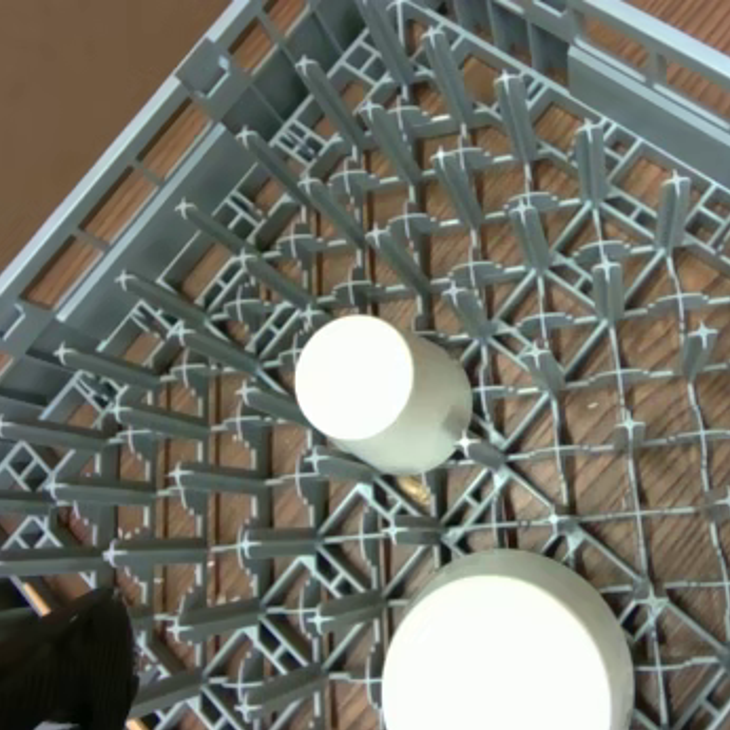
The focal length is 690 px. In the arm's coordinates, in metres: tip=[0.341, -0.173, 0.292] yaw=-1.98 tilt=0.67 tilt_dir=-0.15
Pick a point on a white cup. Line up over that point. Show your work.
White cup: at (382, 387)
Where the gripper would land: (566, 556)
Gap right in the picture ≈ -0.073 m
Gap up in the picture ≈ 0.076 m
Picture right, in the arm's axes = (cos(yaw), sin(yaw)) = (cos(-1.98), sin(-1.98)) = (-0.398, -0.917)
Picture up, in the arm's axes = (-sin(yaw), cos(yaw)) = (0.917, -0.398)
Move = gap right · picture right + gap up · picture up = -0.073 · (-0.398, -0.917) + 0.076 · (0.917, -0.398) = (0.099, 0.037) m
New position = tip + move = (0.341, -0.173) + (0.099, 0.037) = (0.440, -0.136) m
Distance to move = √(0.099² + 0.037²) = 0.106 m
Lined up already (within 0.02 m)? 0.106 ≥ 0.02, so no
